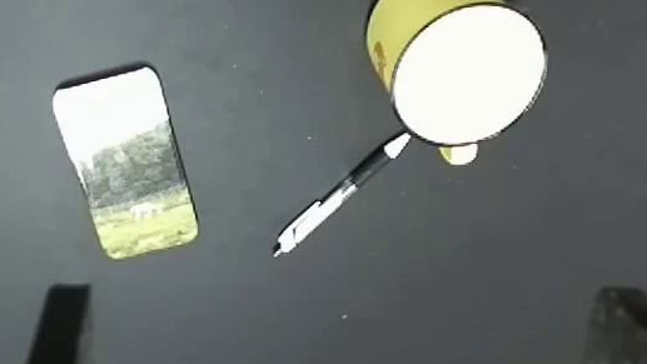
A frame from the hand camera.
How far are the surface at column 545, row 105 and the surface at column 532, row 53 from each other? I need it in mm. Answer: ~140 mm
depth of the surface at column 545, row 105
I need it in mm. Answer: ~716 mm
From where this photo was taken, how far away is the surface at column 343, row 237? I need it in mm. Answer: ~741 mm
In terms of depth, which comes first from the camera: the surface at column 282, row 161 or the surface at column 78, row 6? Answer: The surface at column 78, row 6
I need to know which is nearer the camera, the surface at column 532, row 53 or the surface at column 230, row 163. Answer: The surface at column 532, row 53
Using depth, how far is the surface at column 282, row 161 from the surface at column 387, row 247? I need it in mm. Answer: ~123 mm
What's the camera's distance to the surface at column 387, row 247? I need it in mm. Answer: ~755 mm
